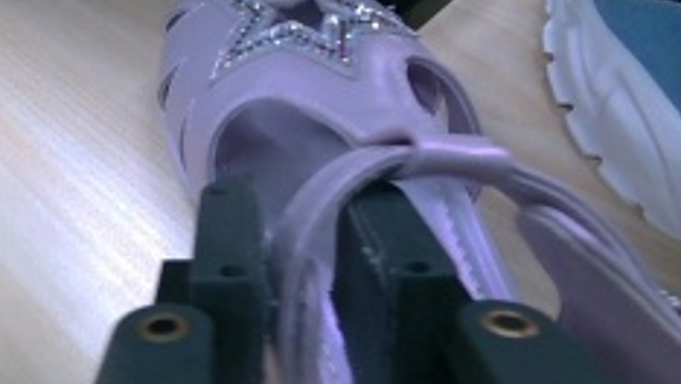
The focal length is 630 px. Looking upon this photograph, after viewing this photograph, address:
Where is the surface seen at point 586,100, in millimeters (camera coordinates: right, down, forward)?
(65, -25, 182)

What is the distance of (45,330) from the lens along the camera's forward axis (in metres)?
0.145

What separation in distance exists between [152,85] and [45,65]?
40 mm

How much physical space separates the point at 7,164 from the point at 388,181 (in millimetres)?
128

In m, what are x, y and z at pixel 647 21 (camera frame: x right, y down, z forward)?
(0.071, -0.040, 0.162)

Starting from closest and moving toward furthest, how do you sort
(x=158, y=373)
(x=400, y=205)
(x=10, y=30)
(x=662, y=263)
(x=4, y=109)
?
(x=158, y=373)
(x=400, y=205)
(x=662, y=263)
(x=4, y=109)
(x=10, y=30)

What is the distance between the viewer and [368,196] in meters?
0.096

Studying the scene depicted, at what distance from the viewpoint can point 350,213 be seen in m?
0.091

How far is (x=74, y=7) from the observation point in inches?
8.46

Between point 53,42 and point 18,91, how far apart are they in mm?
24

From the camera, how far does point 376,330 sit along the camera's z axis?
80 mm

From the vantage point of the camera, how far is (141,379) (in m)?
0.059

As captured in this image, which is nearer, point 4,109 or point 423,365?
point 423,365

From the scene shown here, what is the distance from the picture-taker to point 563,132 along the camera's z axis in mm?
189

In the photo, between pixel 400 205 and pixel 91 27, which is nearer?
pixel 400 205

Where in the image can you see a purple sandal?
(280, 88)

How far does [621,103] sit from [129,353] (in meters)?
0.147

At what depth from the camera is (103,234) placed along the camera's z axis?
162 mm
